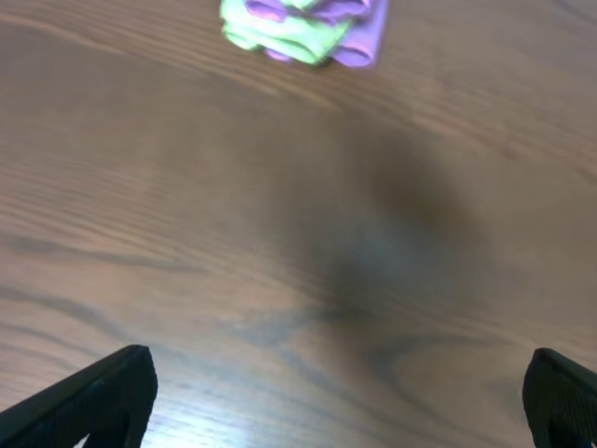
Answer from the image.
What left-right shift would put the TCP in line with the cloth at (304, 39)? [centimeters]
3.0 cm to the left to line up with the cloth at (304, 39).
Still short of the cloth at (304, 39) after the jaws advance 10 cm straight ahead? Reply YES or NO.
YES
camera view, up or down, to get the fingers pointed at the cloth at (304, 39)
Up, in its own frame.
